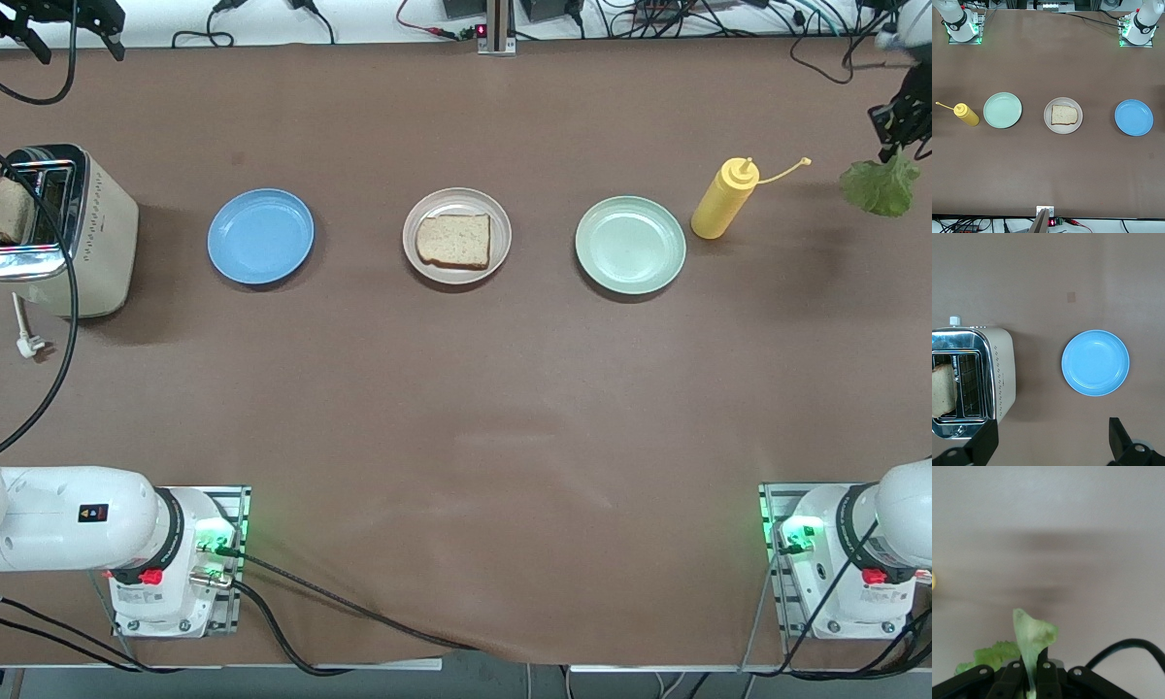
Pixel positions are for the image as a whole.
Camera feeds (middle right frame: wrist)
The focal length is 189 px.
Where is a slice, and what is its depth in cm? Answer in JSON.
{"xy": [936, 391], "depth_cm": 37.6}
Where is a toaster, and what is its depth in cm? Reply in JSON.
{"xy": [999, 374], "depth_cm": 43.3}
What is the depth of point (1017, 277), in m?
0.541
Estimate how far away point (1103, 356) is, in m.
0.561
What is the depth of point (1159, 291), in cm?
54.4
